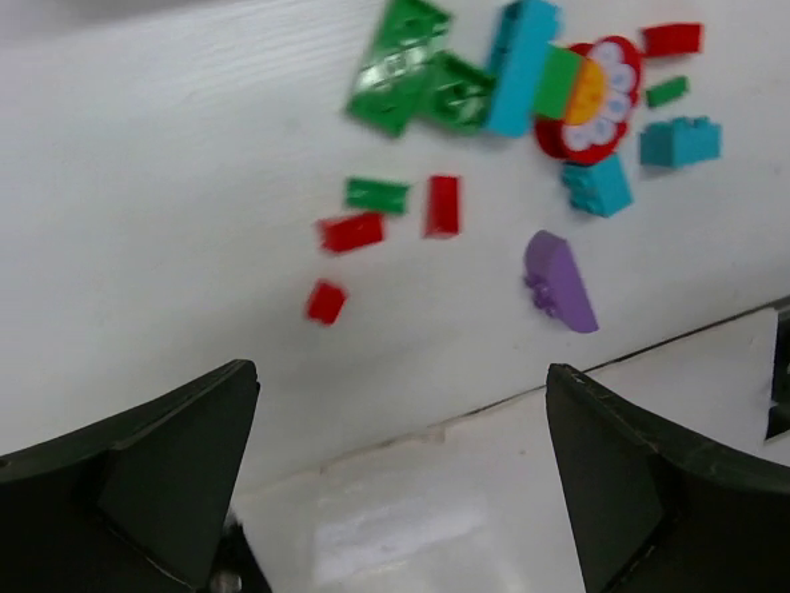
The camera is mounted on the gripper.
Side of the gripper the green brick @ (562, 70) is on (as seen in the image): right
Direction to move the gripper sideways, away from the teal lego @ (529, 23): left.
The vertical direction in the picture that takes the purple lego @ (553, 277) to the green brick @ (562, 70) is up.
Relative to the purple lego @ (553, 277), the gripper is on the left.
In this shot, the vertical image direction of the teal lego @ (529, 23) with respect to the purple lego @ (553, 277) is up.
